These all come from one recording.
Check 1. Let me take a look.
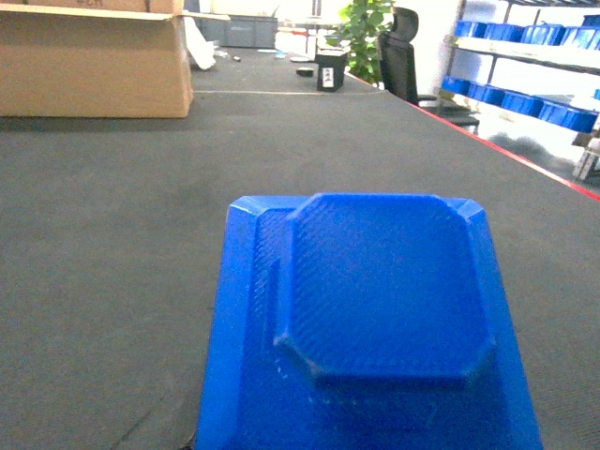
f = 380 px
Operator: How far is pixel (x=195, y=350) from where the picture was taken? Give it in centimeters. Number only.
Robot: 35.1
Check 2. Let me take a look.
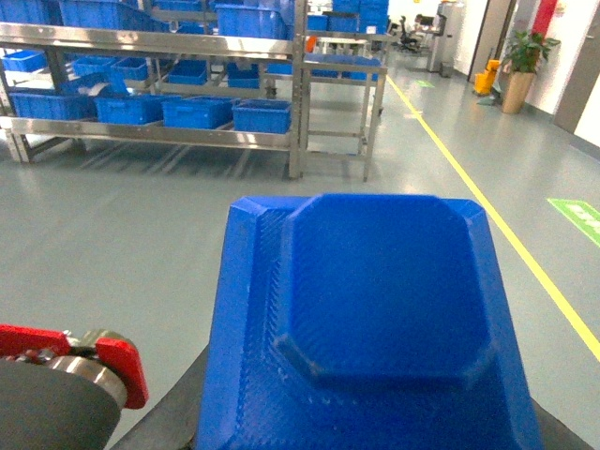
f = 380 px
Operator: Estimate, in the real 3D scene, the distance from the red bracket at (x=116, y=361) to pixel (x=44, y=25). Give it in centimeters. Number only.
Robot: 255.4
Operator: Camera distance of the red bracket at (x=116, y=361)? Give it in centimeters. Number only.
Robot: 38.6
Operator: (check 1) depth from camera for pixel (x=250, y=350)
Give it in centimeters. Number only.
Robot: 7.5
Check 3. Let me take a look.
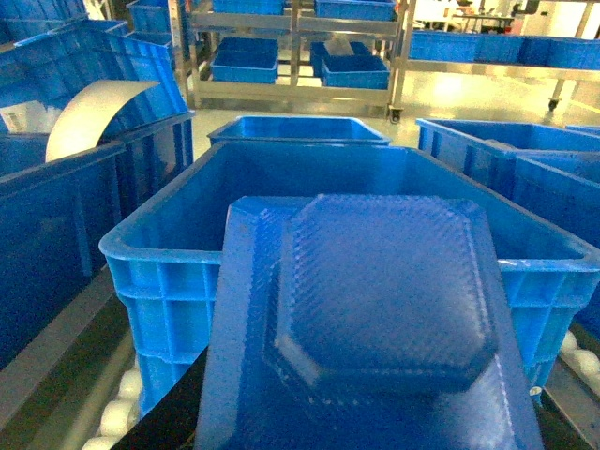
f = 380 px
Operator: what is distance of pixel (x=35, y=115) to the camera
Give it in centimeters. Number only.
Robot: 59.5
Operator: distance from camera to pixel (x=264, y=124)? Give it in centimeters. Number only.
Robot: 101.6
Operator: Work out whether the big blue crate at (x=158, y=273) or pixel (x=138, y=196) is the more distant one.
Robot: pixel (x=138, y=196)
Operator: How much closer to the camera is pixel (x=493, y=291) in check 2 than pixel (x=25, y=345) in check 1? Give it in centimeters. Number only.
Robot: 28.2
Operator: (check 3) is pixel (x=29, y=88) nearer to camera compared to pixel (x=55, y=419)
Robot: no
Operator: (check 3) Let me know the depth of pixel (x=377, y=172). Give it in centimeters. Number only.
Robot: 62.0
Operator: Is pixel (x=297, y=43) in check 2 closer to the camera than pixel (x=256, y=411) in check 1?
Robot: no
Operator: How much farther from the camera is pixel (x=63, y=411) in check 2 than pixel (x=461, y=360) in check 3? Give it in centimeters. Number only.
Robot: 26.0
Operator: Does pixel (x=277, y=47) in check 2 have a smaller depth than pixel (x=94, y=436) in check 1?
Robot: no
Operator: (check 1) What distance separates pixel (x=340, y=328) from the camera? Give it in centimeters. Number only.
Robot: 7.1
